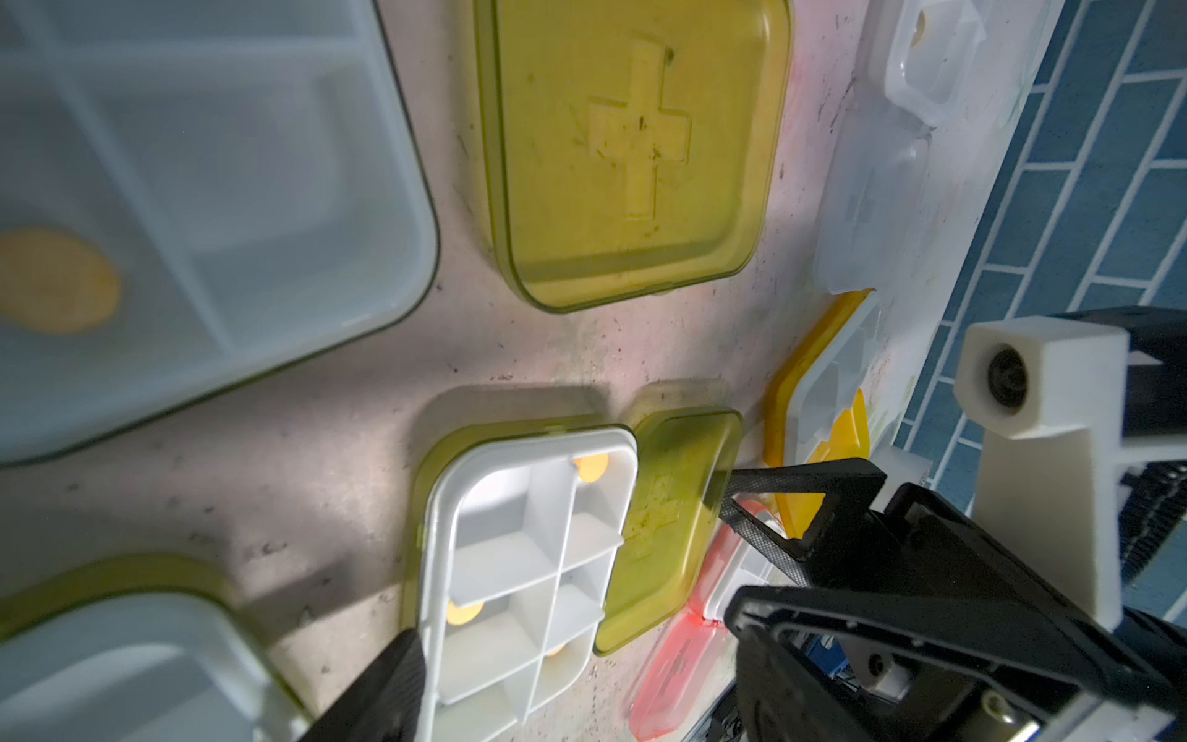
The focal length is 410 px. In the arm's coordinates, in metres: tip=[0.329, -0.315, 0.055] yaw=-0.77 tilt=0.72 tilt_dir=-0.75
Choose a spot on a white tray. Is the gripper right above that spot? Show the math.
White tray: pixel (526, 564)
Going straight down, the gripper lands at: (525, 572)
Gap right in the image ≈ 0.001 m
Gap up in the image ≈ 0.000 m
Image right, in the arm's axes = (cos(yaw), sin(yaw)) = (cos(-0.77), sin(-0.77)) = (0.718, -0.696)
Image up, in the arm's axes = (-sin(yaw), cos(yaw)) = (0.696, 0.718)
Move = gap right × image right + gap up × image up = 0.001 × (0.718, -0.696) + 0.000 × (0.696, 0.718) = (0.001, -0.001) m
Target = tip + move = (0.329, -0.315) + (0.001, -0.001) = (0.330, -0.316) m
Length of the move = √(0.001² + (-0.001)²) = 0.001 m
Lined up (within 0.02 m)? 0.001 < 0.02, so yes
